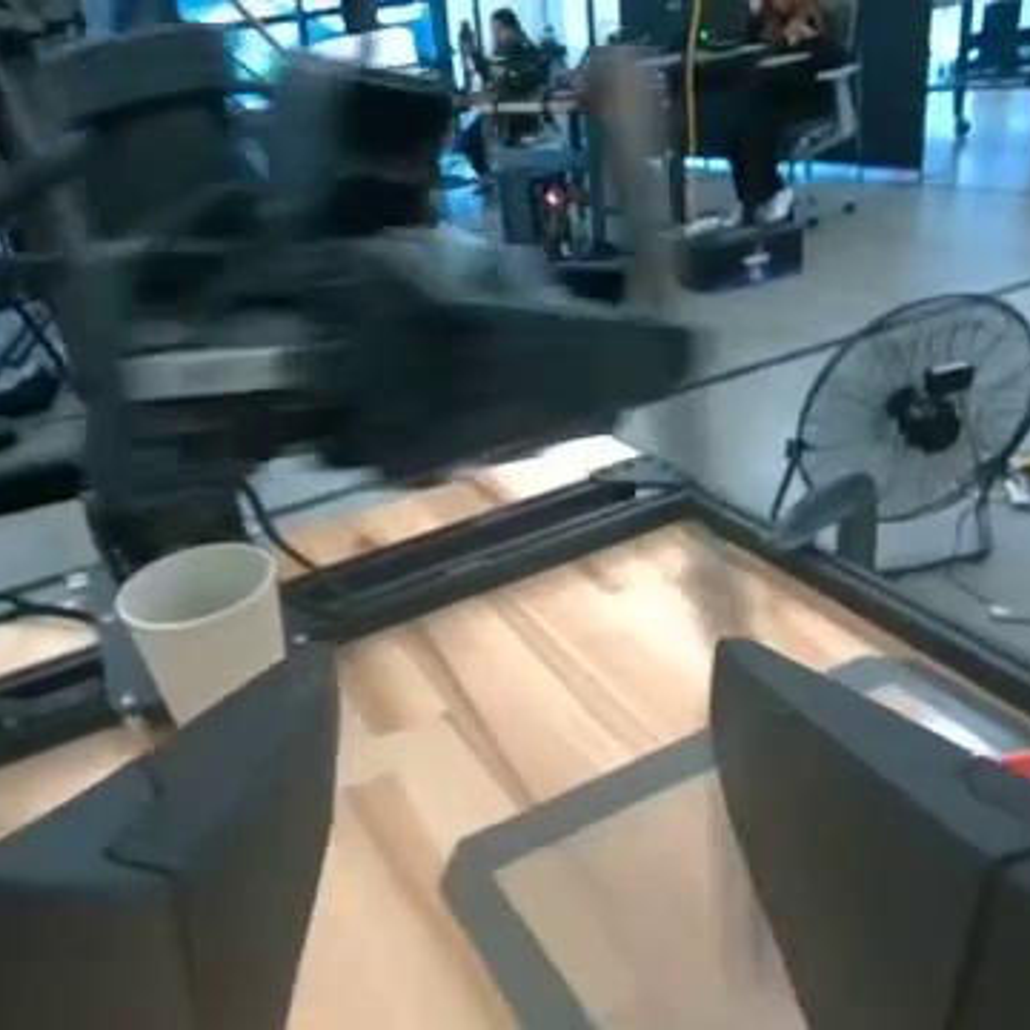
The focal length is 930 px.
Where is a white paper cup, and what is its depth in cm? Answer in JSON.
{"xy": [218, 576], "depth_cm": 52.2}
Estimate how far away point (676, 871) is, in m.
0.415
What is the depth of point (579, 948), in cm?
38.6
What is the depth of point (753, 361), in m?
3.427
